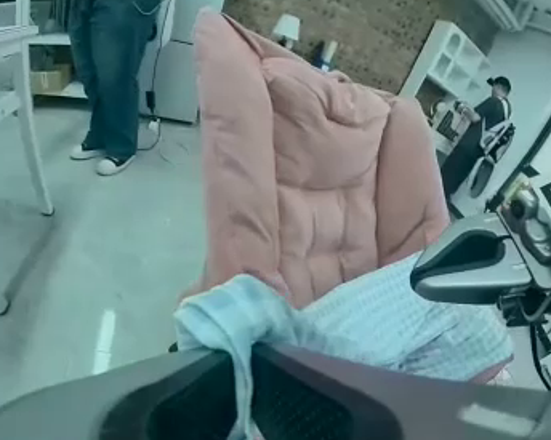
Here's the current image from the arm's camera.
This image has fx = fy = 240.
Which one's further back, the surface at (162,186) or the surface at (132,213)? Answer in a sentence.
Comparing the surface at (162,186) with the surface at (132,213), the object at greater depth is the surface at (162,186).
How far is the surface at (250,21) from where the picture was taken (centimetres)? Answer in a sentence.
Looking through the camera, the surface at (250,21) is about 189.9 cm away.
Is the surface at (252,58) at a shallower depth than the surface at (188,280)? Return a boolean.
true
